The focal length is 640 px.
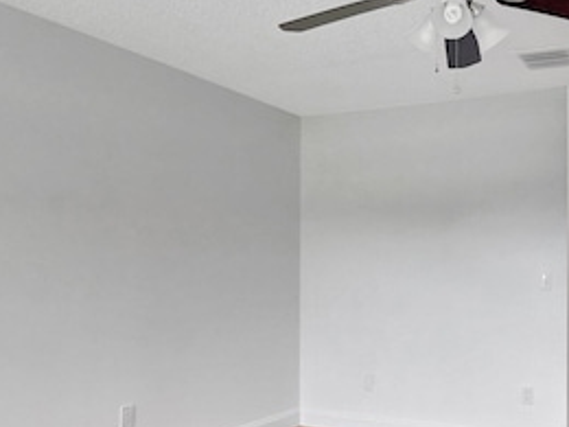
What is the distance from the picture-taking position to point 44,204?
11.7ft

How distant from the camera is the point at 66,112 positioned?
371cm

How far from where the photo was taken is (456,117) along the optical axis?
14.7 feet

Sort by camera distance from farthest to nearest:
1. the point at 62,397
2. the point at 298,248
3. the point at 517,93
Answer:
the point at 298,248 > the point at 517,93 > the point at 62,397

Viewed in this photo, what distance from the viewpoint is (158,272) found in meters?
4.07

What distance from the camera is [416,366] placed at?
4.50 m

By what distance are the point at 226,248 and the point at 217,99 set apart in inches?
38.8

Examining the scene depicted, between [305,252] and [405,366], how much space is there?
123cm

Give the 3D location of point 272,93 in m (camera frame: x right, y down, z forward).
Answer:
(-0.04, -0.81, 4.62)

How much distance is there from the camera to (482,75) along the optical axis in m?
3.91

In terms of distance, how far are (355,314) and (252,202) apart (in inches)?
43.9

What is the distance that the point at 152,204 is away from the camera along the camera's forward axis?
4069mm

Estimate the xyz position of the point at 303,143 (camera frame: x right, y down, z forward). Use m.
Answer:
(0.18, -0.54, 5.25)

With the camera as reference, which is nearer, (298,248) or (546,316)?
(546,316)

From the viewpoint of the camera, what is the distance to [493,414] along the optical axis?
4111 millimetres

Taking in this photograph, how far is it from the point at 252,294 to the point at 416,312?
1174mm

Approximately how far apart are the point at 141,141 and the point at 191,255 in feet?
2.44

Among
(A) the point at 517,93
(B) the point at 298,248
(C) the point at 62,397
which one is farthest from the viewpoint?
(B) the point at 298,248

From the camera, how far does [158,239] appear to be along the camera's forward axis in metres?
4.09

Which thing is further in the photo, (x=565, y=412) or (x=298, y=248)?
(x=298, y=248)

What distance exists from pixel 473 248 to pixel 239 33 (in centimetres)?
205

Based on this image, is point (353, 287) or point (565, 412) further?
point (353, 287)

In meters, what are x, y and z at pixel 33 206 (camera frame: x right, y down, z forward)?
(-1.16, -0.01, 3.52)
